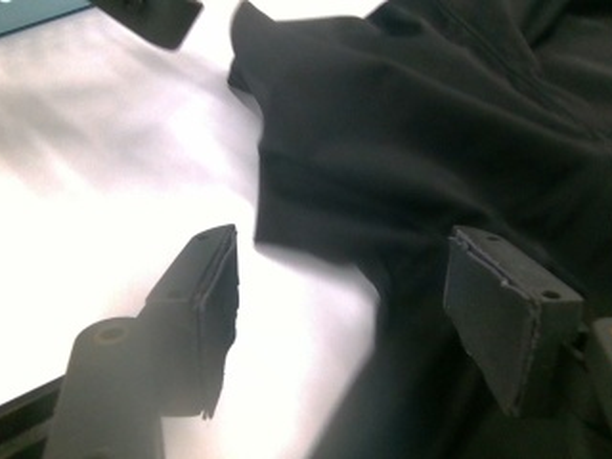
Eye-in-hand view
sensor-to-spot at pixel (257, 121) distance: 220 mm
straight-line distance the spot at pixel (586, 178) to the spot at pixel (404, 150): 71 mm
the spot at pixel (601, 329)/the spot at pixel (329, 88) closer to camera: The spot at pixel (601, 329)
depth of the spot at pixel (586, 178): 161 mm
